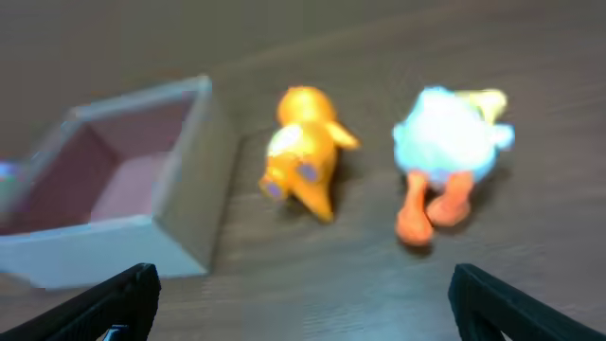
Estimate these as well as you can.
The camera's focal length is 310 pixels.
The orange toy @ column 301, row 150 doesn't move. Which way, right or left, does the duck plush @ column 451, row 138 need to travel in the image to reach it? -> left
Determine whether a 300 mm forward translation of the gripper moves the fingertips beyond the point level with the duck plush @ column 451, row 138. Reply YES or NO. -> YES
